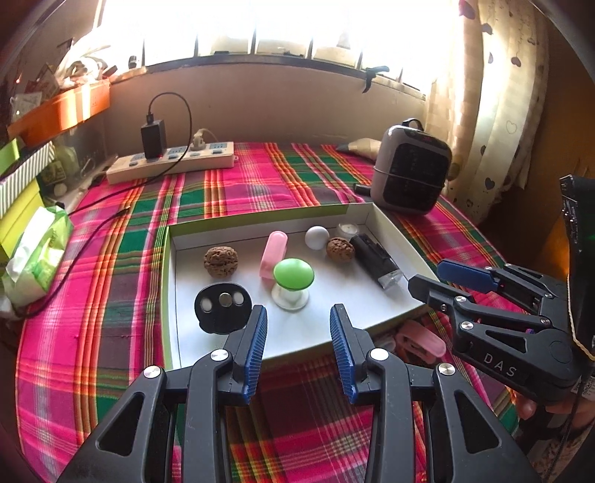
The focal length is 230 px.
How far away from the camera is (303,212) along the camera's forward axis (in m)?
0.250

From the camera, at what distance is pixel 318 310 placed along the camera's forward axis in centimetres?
19.8

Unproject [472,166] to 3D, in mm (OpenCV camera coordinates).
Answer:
(669, -330, 638)

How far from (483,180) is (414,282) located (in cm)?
86.9

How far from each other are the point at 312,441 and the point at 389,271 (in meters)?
0.170

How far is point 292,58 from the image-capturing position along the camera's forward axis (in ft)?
1.331

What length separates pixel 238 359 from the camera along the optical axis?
0.077 meters

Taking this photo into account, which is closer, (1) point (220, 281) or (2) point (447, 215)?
(1) point (220, 281)

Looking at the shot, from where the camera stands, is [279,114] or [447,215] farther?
[279,114]

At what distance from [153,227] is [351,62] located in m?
0.608

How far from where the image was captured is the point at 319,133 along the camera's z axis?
56.1 centimetres

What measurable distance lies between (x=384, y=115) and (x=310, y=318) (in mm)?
628

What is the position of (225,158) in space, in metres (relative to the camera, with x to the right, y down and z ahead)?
(-0.125, -0.164, 0.362)

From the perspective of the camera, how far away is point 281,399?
0.141 metres

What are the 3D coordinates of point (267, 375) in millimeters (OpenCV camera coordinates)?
(-22, 91, 153)

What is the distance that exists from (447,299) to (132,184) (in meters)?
0.458

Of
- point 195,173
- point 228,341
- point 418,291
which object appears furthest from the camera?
point 195,173

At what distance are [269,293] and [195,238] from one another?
0.315 ft

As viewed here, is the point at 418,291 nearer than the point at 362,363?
No

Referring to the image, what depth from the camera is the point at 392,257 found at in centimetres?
25.7

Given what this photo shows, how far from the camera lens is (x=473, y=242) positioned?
1.065 ft

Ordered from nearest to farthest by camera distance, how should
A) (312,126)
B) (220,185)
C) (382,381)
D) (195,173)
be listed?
(382,381) → (220,185) → (195,173) → (312,126)

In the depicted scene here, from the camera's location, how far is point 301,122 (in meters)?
0.528
